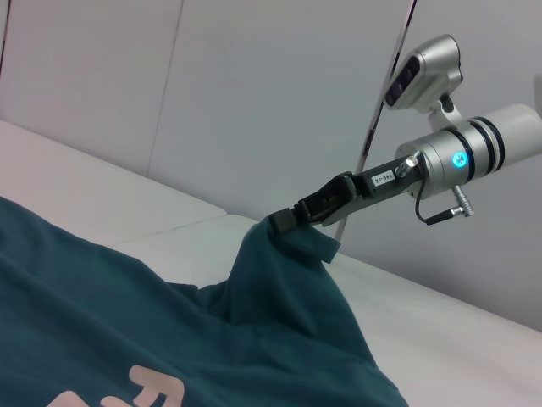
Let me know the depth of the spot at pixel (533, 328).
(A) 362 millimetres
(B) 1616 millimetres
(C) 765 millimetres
C
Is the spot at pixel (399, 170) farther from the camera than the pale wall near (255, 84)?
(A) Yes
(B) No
B
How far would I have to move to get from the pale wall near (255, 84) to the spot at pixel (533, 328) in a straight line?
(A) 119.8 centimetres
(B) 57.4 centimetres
B
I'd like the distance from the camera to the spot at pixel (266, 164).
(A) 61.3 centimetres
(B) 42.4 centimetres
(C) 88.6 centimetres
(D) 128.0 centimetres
C
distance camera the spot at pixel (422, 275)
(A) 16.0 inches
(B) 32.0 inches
B
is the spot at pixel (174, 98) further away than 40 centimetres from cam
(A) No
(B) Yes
B
